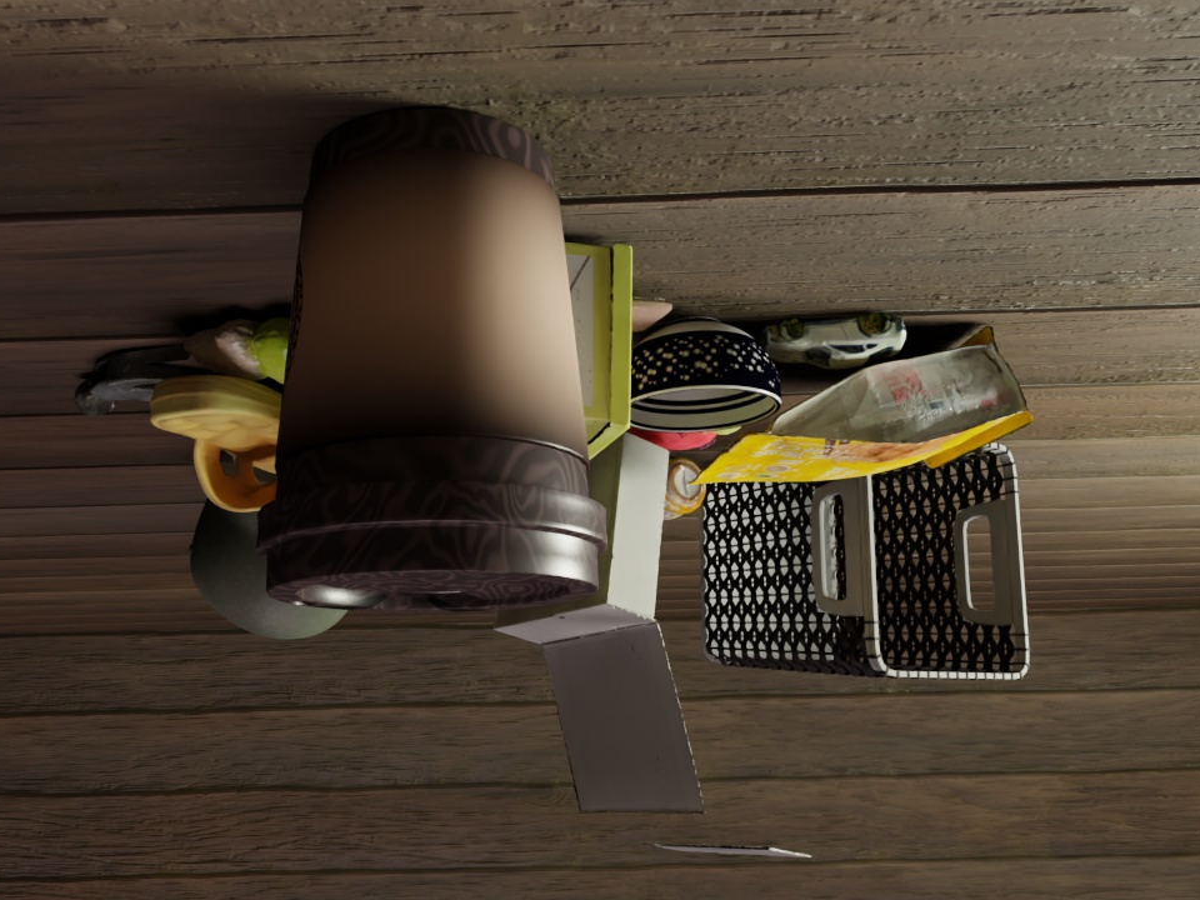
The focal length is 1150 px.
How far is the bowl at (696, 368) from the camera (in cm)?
84.5
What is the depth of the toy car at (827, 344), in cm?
85.3
